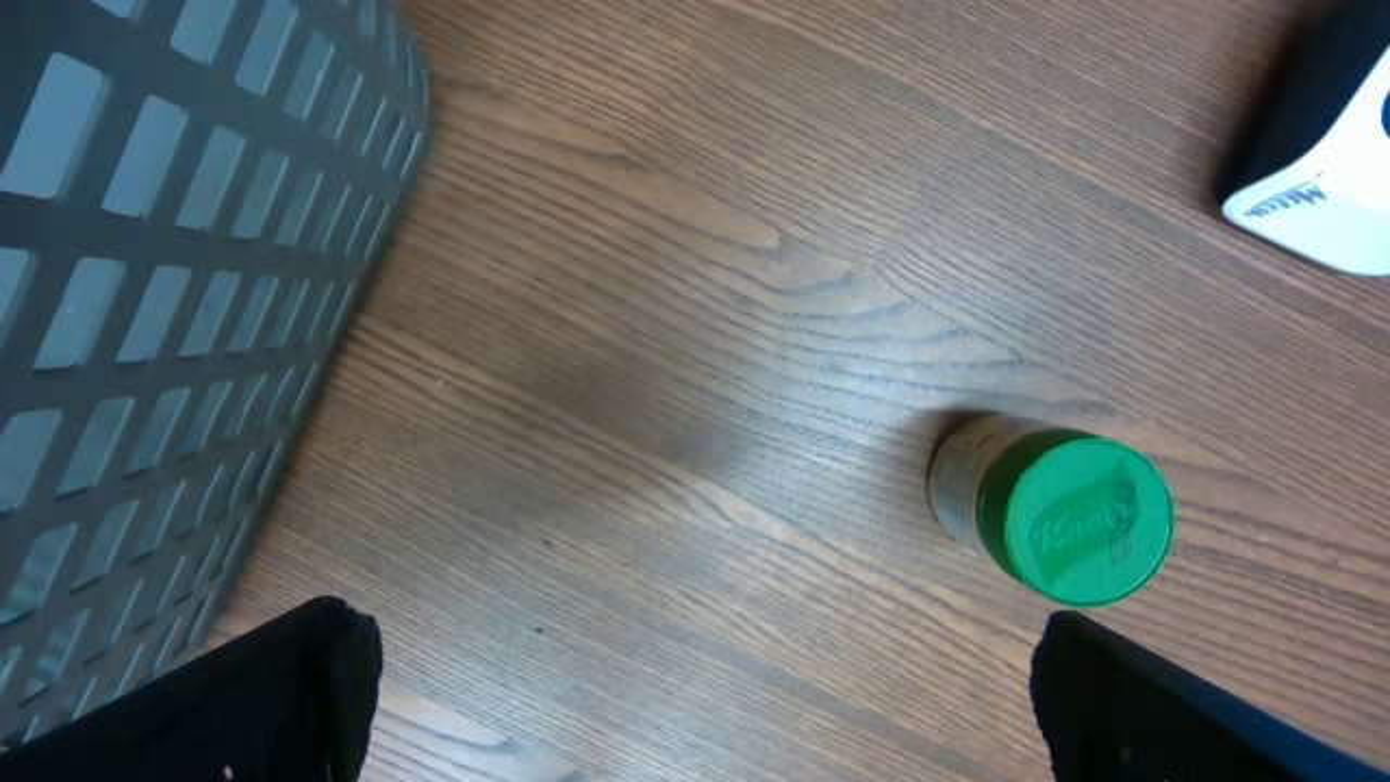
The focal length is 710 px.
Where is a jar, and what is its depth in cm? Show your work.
Position in the image: (1050, 496)
Opposite edges: (939, 448), (1162, 559)
Span in the image = √((1162 − 939)² + (559 − 448)²) = 249 px
True span ≈ 9.9 cm
Depth = focal length × true span / span in the image = 710 × 9.9 / 249 = 28.2 cm
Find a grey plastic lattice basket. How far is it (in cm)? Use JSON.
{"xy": [213, 120], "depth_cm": 16.6}
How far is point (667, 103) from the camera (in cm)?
33.3
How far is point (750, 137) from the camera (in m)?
0.335
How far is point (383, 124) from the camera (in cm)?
25.9
